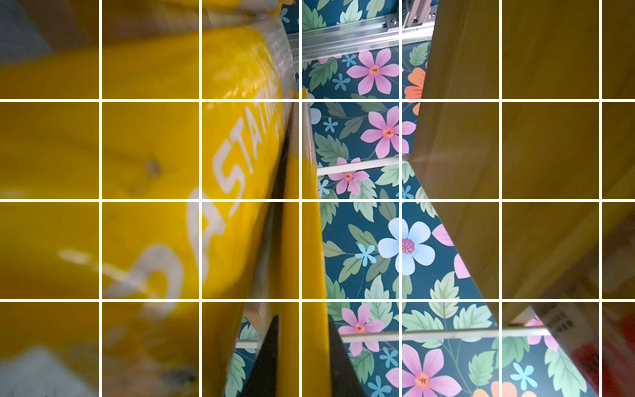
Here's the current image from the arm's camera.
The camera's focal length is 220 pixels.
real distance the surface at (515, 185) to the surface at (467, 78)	0.09 m
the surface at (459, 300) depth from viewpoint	0.35 m
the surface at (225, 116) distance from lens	0.06 m
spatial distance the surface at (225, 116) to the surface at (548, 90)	0.15 m
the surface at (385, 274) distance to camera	0.37 m
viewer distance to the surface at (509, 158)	0.14 m
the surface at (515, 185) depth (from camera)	0.13 m
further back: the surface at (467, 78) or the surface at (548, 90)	the surface at (467, 78)
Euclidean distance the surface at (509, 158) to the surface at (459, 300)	0.30 m
